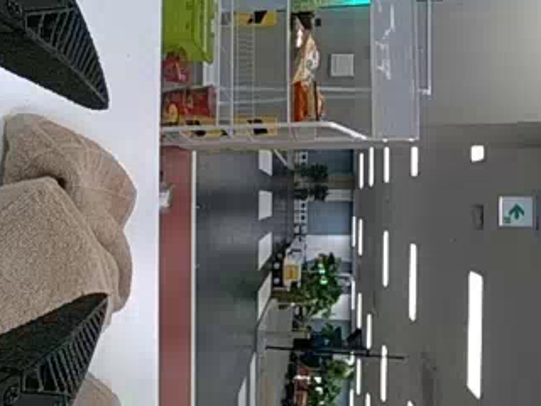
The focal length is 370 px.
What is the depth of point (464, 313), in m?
4.122
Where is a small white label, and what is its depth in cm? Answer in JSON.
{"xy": [516, 215], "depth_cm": 275.2}
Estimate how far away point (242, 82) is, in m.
2.167
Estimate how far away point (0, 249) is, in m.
0.220
